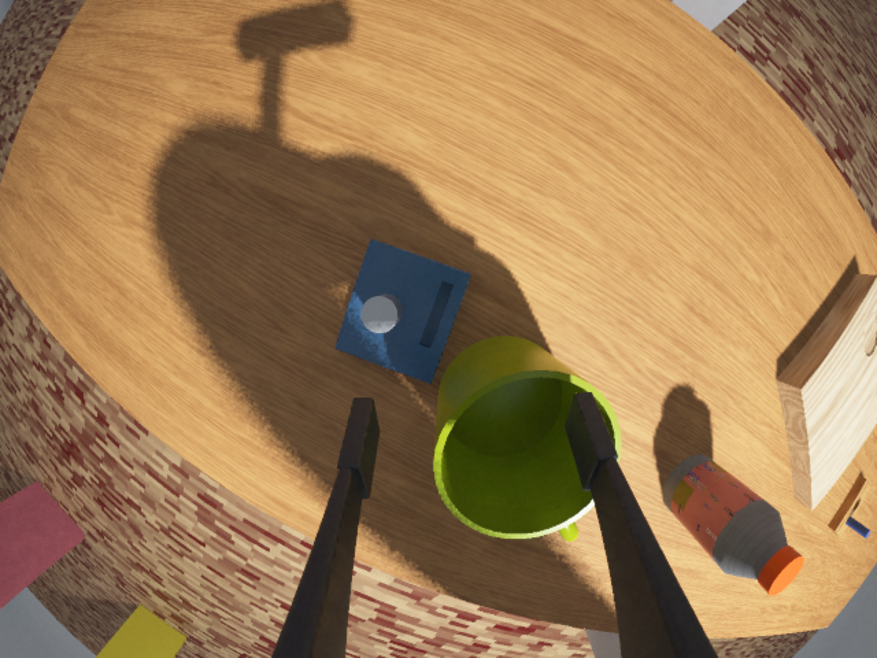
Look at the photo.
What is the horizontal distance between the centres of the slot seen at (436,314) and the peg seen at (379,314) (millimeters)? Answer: 29
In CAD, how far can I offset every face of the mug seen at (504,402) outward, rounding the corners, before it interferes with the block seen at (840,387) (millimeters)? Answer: 210
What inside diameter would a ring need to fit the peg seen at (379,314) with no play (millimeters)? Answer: 19
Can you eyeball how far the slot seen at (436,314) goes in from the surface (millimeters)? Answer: 6
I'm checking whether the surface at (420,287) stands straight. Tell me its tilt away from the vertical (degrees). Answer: 90
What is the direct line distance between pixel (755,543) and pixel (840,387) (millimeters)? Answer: 204
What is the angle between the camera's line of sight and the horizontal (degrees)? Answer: 82
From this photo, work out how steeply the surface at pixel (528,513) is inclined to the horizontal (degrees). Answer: 90
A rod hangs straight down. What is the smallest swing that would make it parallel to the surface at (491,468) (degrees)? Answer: 0
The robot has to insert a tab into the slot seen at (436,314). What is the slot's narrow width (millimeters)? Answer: 7
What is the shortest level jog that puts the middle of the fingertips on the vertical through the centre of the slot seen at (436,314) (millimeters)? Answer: 32
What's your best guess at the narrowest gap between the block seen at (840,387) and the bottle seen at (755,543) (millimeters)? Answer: 92
